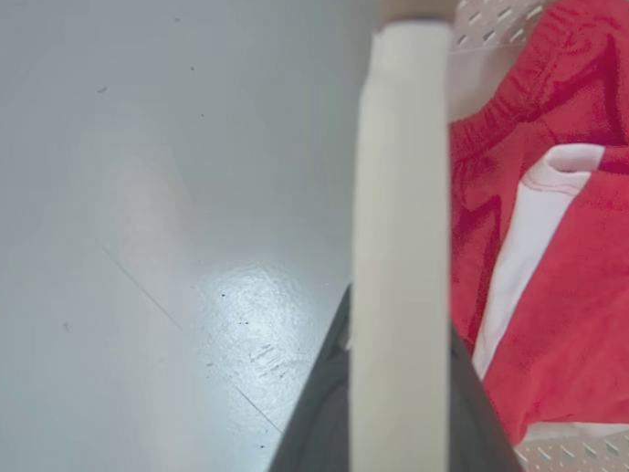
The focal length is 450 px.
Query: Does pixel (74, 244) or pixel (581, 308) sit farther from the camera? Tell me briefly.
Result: That would be pixel (74, 244).
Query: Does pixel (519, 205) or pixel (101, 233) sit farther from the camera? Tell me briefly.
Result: That would be pixel (101, 233).
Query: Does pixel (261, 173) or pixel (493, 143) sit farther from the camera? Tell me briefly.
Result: That would be pixel (261, 173).
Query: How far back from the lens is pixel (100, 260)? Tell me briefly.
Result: I'd estimate 7.7 inches.
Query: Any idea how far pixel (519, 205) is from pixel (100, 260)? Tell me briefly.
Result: The distance is about 6.4 inches.
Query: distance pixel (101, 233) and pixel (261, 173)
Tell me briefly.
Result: Around 2.6 inches.
